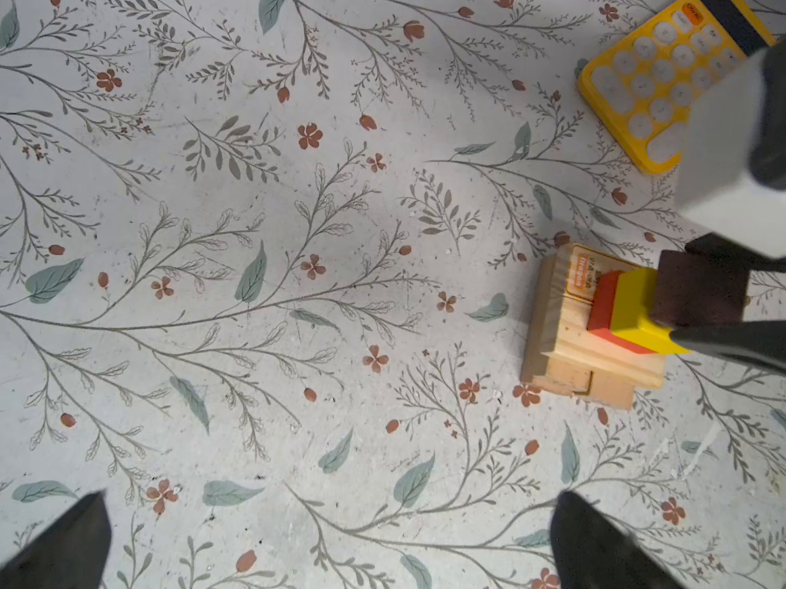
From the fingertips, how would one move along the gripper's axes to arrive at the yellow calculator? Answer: Right 0.220 meters, up 0.056 meters, forward 0.262 meters.
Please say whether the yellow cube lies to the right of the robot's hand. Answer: Yep.
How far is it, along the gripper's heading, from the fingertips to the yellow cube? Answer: Around 0.109 meters.
